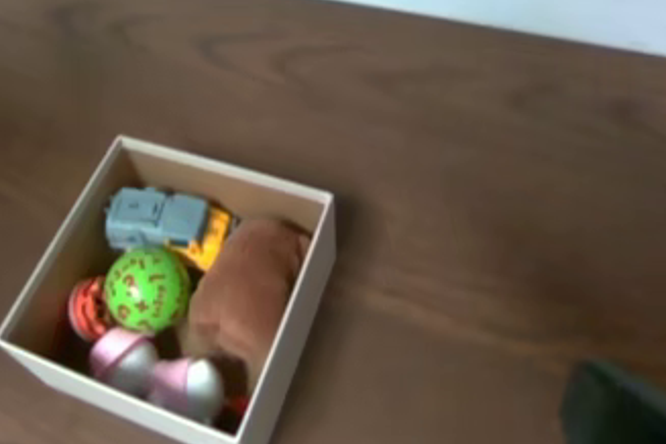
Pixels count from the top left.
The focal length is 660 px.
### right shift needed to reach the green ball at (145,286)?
No

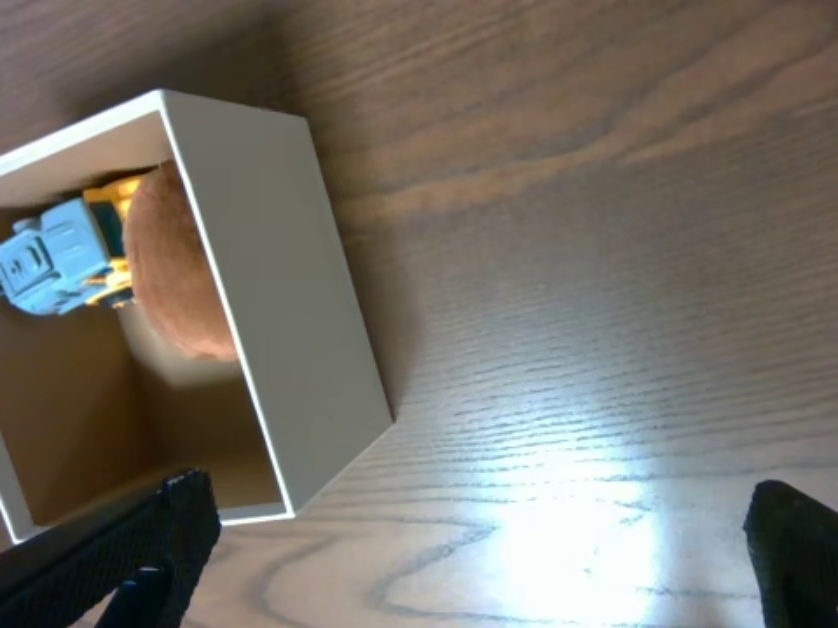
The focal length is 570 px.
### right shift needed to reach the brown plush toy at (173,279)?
No

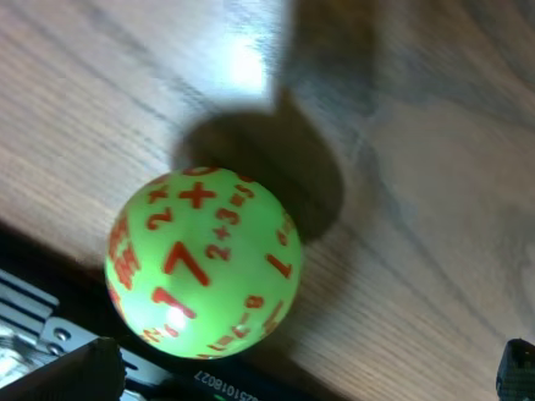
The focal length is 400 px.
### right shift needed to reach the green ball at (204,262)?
No

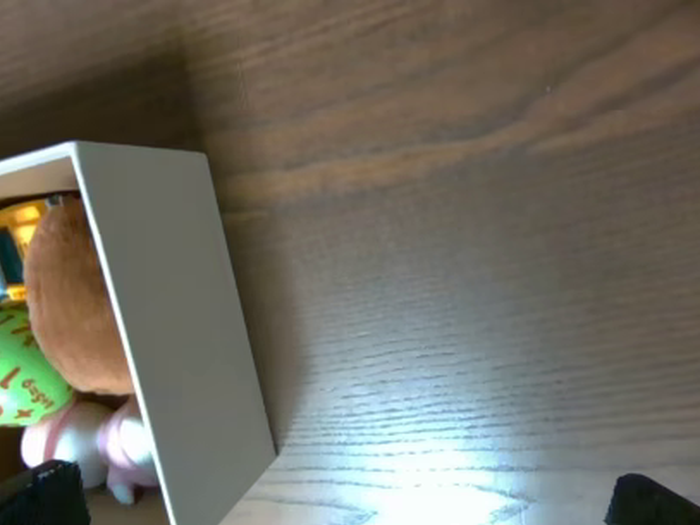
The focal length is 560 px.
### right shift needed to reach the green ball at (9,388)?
No

